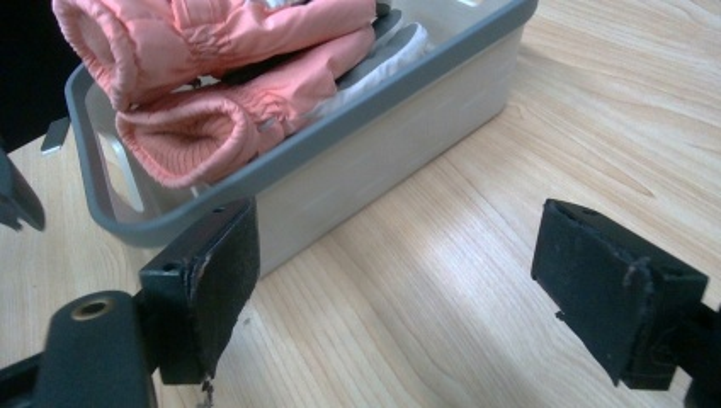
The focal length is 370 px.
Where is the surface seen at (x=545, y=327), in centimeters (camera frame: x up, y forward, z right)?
(-6.1, 18.2, 9.2)

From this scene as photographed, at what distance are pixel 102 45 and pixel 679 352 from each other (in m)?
0.232

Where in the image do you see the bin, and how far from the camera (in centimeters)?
(340, 128), 17.3 centimeters

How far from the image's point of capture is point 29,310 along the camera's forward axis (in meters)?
0.251

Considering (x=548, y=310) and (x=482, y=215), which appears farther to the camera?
(x=482, y=215)

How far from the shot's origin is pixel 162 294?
63 millimetres

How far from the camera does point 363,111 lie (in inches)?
6.87

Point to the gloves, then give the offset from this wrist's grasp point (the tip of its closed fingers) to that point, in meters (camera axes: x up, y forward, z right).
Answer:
(250, 43), offset (0.090, 0.080, -0.066)

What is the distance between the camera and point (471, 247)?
0.214 m

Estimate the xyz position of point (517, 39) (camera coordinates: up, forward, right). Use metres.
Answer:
(0.096, 0.215, 0.092)

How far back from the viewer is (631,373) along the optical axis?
6.8 cm

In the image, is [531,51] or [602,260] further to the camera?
[531,51]

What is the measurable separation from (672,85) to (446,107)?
0.166m

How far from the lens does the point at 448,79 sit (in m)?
0.200

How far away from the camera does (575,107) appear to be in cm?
25.6

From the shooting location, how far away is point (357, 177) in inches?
8.41

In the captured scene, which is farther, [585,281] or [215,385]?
[215,385]

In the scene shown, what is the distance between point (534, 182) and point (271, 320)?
18.0 centimetres

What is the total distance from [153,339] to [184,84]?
0.166 metres
